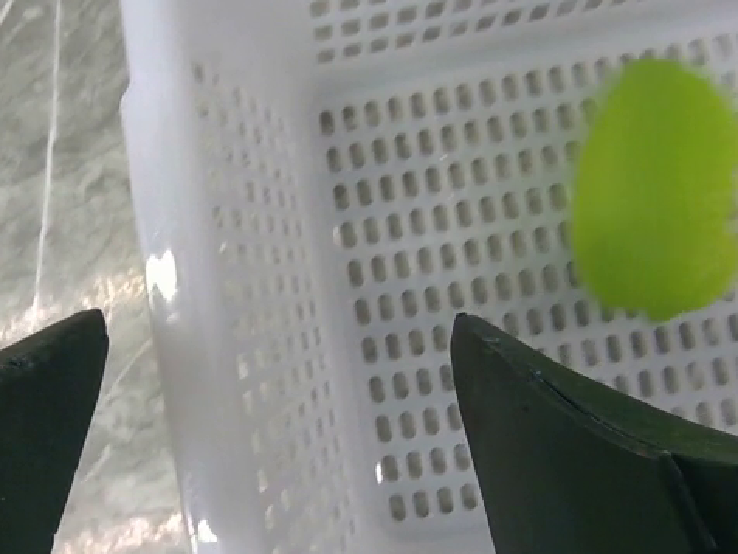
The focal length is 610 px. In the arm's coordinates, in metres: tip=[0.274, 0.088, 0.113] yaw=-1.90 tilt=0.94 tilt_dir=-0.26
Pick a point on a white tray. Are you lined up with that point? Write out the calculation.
White tray: at (169, 275)
Where the gripper would land, going straight down: (299, 320)
Gap right in the picture ≈ -0.025 m
Gap up in the picture ≈ 0.012 m
Picture right, in the arm's axes = (cos(yaw), sin(yaw)) = (cos(-1.90), sin(-1.90)) = (-0.323, -0.946)
Picture up, in the arm's axes = (-sin(yaw), cos(yaw)) = (0.946, -0.323)
Move = gap right × picture right + gap up × picture up = -0.025 × (-0.323, -0.946) + 0.012 × (0.946, -0.323) = (0.019, 0.020) m
Goal = tip + move = (0.274, 0.088) + (0.019, 0.020) = (0.293, 0.108) m
Distance to move = √(0.019² + 0.020²) = 0.028 m
Lined up (within 0.02 m)? 0.028 ≥ 0.02, so no
